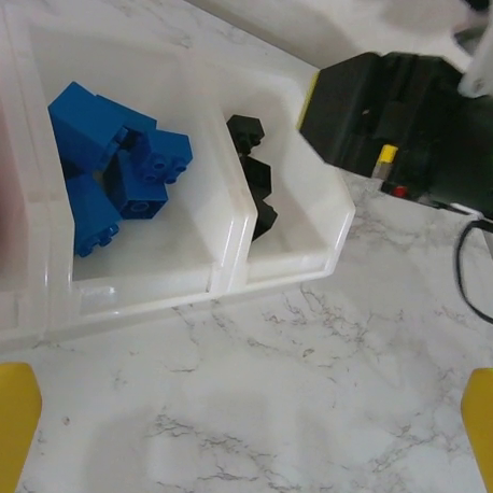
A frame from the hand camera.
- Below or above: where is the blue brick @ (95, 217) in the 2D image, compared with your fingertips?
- above
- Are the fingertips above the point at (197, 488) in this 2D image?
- yes
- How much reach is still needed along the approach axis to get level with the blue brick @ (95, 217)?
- 17.5 centimeters
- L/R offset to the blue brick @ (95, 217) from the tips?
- 10.0 centimeters left
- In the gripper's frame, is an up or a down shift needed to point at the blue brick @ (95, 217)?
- down
